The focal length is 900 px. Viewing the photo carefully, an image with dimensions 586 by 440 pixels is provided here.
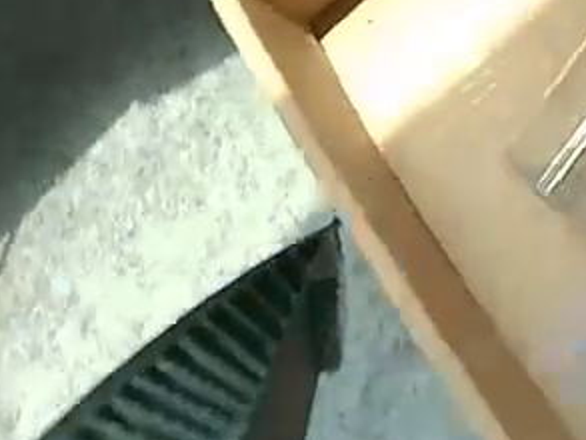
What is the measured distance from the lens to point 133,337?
276 millimetres

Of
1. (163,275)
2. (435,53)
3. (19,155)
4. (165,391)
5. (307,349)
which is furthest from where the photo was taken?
(19,155)

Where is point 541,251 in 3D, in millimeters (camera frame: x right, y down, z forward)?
(61, 8, 221)

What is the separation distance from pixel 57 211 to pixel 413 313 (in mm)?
143

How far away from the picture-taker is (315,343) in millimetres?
128

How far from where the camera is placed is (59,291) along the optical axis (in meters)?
0.290

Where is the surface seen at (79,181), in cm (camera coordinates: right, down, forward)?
(-6.7, -1.3, 29.1)

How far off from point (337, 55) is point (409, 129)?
31 millimetres

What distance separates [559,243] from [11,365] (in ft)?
0.571

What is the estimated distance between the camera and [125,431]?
0.096 metres

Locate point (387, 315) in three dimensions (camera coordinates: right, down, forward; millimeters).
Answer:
(25, 25, 240)

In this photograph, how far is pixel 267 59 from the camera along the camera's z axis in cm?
21.6

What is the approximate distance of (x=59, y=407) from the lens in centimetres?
28.6

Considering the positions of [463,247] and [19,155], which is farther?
[19,155]

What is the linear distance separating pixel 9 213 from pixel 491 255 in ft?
0.527

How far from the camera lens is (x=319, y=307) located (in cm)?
12.8

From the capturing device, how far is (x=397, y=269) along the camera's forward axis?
7.78 inches

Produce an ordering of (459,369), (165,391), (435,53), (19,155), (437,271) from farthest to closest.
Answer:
(19,155)
(435,53)
(437,271)
(459,369)
(165,391)

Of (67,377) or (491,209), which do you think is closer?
(491,209)

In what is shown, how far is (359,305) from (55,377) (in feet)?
0.334

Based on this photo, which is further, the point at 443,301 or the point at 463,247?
the point at 463,247

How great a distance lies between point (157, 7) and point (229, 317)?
19.0cm

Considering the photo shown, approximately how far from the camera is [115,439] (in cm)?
9.5
